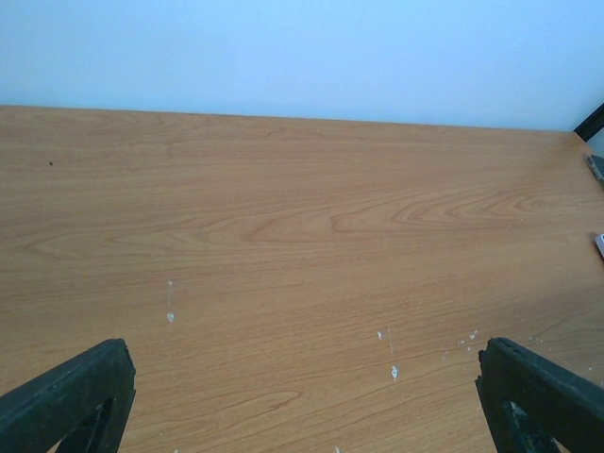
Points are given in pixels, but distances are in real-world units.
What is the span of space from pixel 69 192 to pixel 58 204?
18 mm

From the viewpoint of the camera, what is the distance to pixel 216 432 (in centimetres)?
28.8

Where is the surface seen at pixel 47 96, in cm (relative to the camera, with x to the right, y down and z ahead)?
(-29.7, -15.5, 43.2)

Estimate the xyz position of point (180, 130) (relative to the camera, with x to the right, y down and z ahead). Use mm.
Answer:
(-152, -124, 472)

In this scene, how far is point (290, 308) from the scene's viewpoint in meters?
0.37

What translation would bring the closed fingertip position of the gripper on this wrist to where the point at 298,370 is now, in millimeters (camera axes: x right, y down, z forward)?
(-2, 95, 240)

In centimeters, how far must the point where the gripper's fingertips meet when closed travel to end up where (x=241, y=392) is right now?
24.5

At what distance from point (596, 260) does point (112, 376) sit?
684mm

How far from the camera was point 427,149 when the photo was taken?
60.5 cm

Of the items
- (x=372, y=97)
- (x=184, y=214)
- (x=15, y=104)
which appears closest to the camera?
(x=184, y=214)

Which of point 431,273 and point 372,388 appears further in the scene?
point 431,273

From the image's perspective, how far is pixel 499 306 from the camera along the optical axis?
0.45 meters

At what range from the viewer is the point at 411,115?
25.06 inches

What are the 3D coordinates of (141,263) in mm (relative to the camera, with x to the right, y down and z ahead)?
(-151, 35, 353)

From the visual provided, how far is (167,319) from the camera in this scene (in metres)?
0.33

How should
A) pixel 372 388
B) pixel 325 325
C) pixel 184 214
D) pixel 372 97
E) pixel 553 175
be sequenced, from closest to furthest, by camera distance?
pixel 372 388 → pixel 325 325 → pixel 184 214 → pixel 372 97 → pixel 553 175

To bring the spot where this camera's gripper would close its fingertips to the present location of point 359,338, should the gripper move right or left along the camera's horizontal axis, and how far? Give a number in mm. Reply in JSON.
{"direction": "right", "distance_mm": 59}

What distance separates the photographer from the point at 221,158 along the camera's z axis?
464mm

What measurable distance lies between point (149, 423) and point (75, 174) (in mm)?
265

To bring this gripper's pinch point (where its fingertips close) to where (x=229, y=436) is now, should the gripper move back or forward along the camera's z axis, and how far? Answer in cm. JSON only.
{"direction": "forward", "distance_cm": 19.4}

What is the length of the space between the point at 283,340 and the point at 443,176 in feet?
1.23

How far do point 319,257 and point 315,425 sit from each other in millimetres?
171

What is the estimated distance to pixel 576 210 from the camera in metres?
0.62

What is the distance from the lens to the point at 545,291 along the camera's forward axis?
0.49 meters

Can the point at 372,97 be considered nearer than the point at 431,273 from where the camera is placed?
No

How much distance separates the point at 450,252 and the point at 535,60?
0.39 metres
